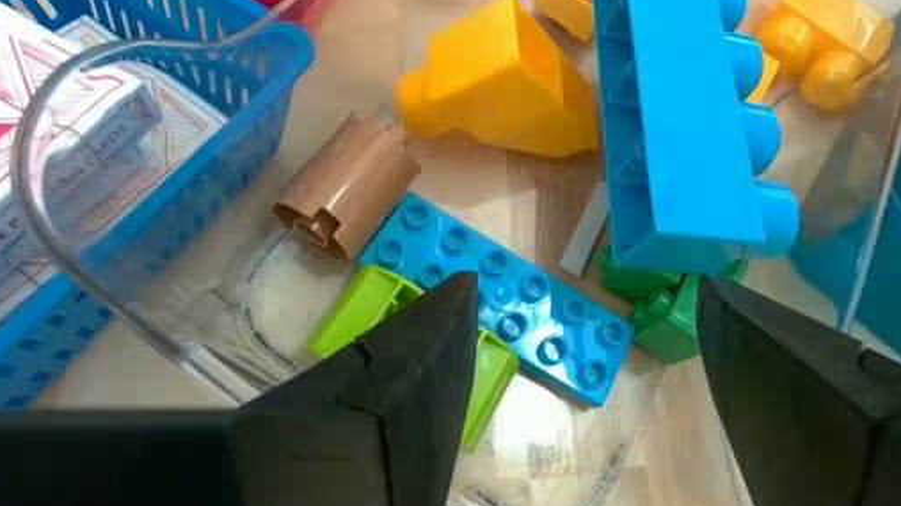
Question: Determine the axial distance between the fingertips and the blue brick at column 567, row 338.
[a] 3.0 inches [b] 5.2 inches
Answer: [a] 3.0 inches

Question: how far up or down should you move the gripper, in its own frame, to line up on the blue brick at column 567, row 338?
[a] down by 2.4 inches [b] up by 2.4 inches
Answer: [a] down by 2.4 inches

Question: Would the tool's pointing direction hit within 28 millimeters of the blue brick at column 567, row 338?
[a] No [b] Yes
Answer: [a] No

